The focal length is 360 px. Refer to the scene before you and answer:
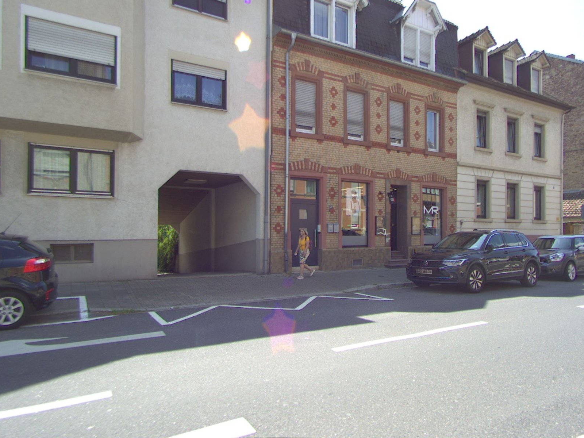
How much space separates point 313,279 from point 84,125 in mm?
7473

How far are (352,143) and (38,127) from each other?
32.4ft

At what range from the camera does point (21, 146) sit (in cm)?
864

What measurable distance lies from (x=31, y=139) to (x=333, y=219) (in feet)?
30.8

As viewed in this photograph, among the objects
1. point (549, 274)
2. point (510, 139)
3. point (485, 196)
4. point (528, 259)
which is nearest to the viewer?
point (528, 259)

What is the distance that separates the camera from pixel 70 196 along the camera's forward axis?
9178mm

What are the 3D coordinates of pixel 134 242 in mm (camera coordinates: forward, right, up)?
(9937, -4423, -630)

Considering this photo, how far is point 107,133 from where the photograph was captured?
9313 millimetres

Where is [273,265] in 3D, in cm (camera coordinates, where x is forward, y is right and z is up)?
(1193, -63, -149)

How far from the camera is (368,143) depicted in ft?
46.1

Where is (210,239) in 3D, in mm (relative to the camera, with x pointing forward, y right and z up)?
(16164, -3709, -916)

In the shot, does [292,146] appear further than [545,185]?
No

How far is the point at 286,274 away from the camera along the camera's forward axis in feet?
38.8

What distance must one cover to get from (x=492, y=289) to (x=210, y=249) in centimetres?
1106

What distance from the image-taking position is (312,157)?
42.0ft

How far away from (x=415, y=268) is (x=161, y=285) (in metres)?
6.82

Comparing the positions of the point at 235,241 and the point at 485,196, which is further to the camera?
the point at 485,196

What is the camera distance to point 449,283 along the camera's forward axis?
9.33 m

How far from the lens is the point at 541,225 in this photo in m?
20.2

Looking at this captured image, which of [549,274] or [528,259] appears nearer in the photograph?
[528,259]

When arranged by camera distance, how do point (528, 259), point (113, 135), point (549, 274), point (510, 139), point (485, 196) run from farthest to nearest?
point (510, 139)
point (485, 196)
point (549, 274)
point (528, 259)
point (113, 135)

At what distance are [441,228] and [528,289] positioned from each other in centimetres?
623

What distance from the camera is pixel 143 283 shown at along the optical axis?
9.57 metres
